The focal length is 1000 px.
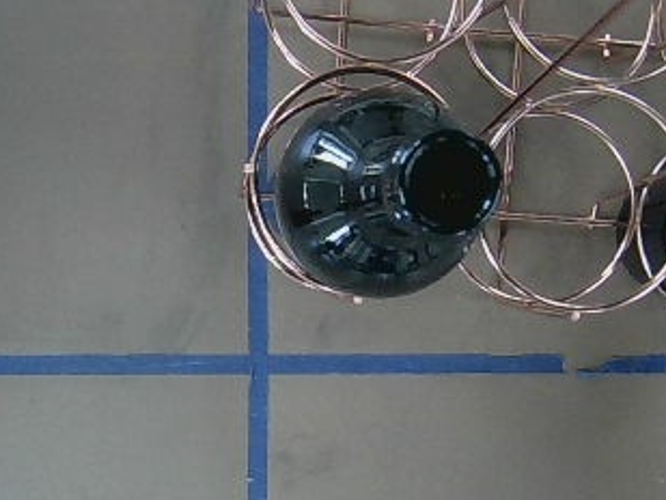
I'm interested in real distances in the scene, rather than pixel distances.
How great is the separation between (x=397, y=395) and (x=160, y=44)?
0.692 ft

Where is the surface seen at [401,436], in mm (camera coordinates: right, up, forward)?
(35, -95, 508)

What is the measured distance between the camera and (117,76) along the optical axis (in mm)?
496

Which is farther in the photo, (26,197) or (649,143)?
(649,143)

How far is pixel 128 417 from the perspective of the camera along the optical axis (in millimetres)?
493

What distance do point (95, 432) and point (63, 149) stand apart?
141 millimetres

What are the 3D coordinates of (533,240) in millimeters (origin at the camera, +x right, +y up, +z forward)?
(101, 4, 519)

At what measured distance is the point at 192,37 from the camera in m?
0.50

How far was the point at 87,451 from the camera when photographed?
49.0cm

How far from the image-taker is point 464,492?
20.13 inches

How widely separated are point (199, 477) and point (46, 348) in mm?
101

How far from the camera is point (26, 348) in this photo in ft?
1.60

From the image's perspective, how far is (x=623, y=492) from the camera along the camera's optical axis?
1.707 feet

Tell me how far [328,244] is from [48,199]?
0.683ft

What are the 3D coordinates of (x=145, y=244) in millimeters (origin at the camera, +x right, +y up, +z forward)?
(-93, 3, 496)

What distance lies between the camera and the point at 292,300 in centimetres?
50.4

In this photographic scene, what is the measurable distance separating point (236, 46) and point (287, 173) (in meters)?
0.17

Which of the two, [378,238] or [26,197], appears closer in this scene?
[378,238]

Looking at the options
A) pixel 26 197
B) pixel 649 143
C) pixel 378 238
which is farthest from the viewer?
pixel 649 143

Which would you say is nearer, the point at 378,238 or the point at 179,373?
the point at 378,238

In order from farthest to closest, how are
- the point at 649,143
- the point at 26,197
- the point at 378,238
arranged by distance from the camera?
the point at 649,143 > the point at 26,197 > the point at 378,238

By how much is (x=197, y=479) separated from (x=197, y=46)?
21.6cm

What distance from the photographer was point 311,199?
34.0 cm
